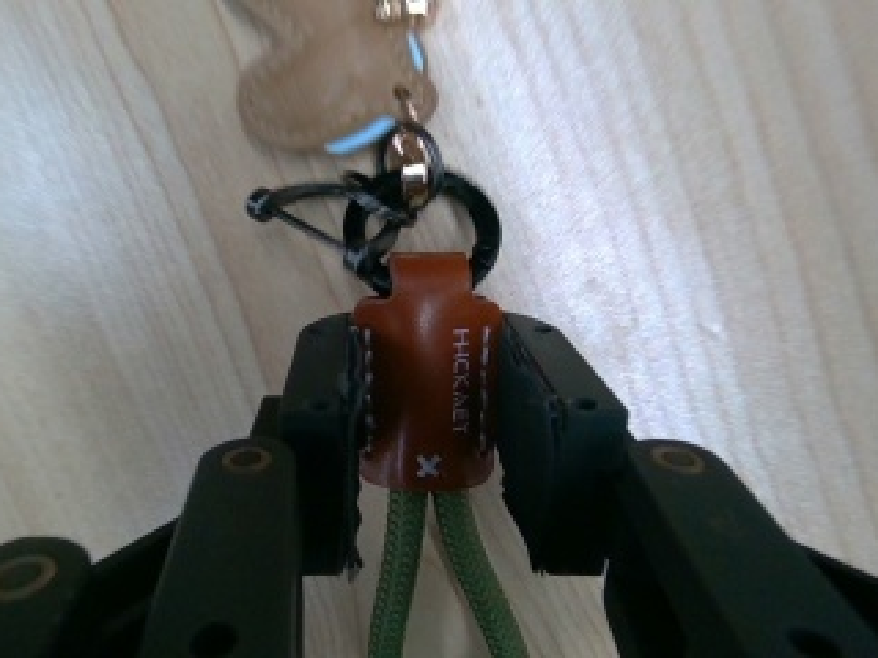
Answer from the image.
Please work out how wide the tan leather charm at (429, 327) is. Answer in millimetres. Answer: 19
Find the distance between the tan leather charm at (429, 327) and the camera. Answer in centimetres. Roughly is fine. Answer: 8
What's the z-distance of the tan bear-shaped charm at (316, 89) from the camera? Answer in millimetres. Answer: 112
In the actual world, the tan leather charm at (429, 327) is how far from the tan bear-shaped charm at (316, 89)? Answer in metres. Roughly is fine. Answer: 0.06
